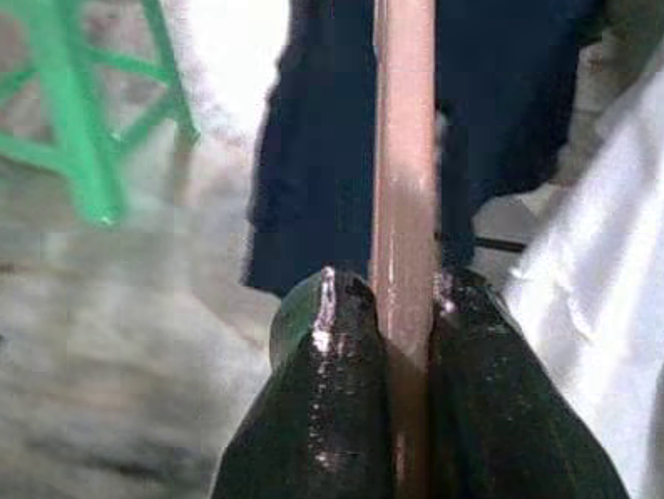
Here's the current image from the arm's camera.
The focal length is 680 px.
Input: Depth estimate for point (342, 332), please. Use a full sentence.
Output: In camera coordinates, point (342, 332) has a depth of 7.4 centimeters.
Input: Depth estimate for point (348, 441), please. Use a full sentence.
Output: In camera coordinates, point (348, 441) has a depth of 6.2 centimeters.
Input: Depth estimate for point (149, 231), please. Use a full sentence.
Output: In camera coordinates, point (149, 231) has a depth of 110.7 centimeters.
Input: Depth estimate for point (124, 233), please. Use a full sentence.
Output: In camera coordinates, point (124, 233) has a depth of 110.4 centimeters.
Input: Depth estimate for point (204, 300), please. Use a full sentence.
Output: In camera coordinates, point (204, 300) has a depth of 101.2 centimeters.
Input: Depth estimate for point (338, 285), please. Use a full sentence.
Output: In camera coordinates, point (338, 285) has a depth of 8.2 centimeters.
